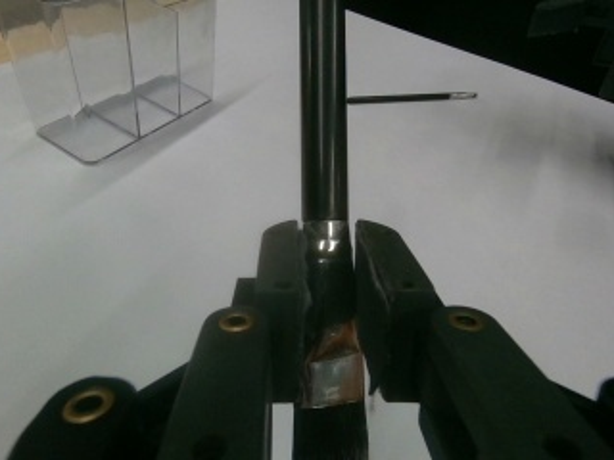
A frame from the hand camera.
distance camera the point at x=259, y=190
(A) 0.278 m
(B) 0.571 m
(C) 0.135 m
(A)
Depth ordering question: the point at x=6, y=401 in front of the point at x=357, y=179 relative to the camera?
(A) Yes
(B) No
(A)
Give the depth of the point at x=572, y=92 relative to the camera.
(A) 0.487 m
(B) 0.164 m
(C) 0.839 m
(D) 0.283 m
(A)
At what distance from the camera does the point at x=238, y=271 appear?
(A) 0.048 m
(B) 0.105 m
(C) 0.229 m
(C)
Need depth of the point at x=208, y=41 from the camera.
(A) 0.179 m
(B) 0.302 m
(B)
